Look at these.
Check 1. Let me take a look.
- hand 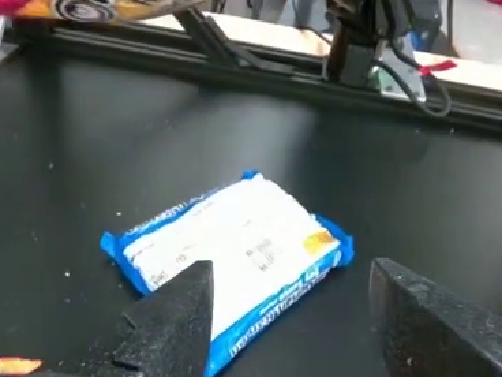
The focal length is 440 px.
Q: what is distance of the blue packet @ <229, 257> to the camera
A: It's 29.1 centimetres away.
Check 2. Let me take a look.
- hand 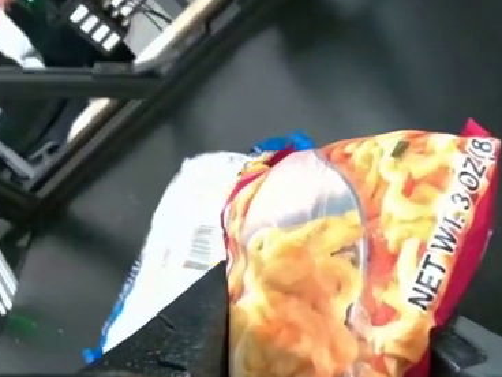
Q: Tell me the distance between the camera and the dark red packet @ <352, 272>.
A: Looks like 7.1 centimetres.
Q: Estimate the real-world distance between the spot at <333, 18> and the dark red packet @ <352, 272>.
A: It's about 25.7 centimetres.
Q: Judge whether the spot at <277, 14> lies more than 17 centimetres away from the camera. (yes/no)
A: yes
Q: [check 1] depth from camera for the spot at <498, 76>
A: Roughly 56.9 centimetres.
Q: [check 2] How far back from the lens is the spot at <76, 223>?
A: It's about 42.2 centimetres away.
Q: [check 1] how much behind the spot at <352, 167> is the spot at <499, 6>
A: My estimate is 291.6 centimetres.
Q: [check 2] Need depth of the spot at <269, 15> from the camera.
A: About 36.5 centimetres.
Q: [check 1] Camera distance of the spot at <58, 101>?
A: Estimated at 44.3 centimetres.
